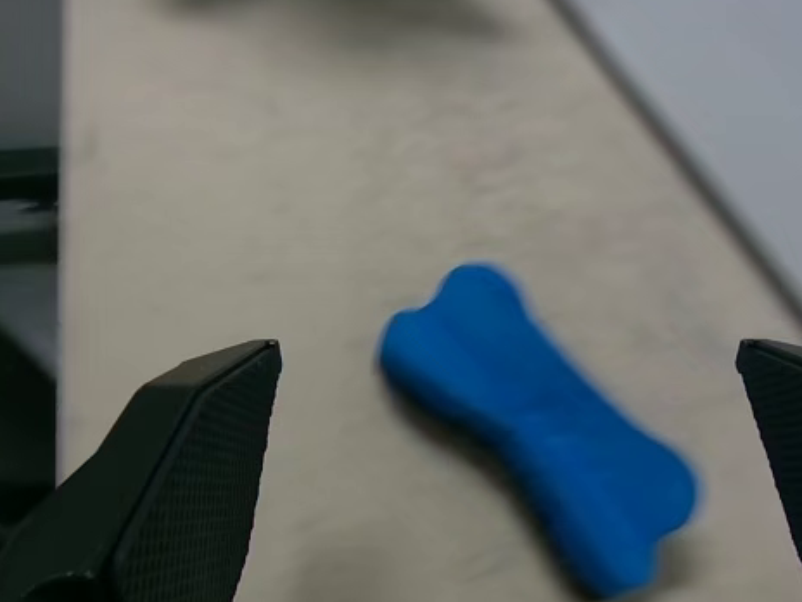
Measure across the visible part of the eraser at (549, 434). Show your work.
Physical size ≈ 7.4 cm
Opposite edges: (426, 304), (657, 548)
Apparent size = √((657 − 426)² + (548 − 304)²) = 336 px
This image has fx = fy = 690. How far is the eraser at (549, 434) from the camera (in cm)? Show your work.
Depth = focal length × physical size / apparent size = 690 × 7.4 / 336 = 15.2 cm
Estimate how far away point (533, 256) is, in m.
0.192
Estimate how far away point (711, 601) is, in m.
0.147
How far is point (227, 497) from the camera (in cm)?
8.1
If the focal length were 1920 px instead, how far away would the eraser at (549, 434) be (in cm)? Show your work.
Depth = focal length × physical size / apparent size = 1920 × 7.4 / 336 = 42.3 cm
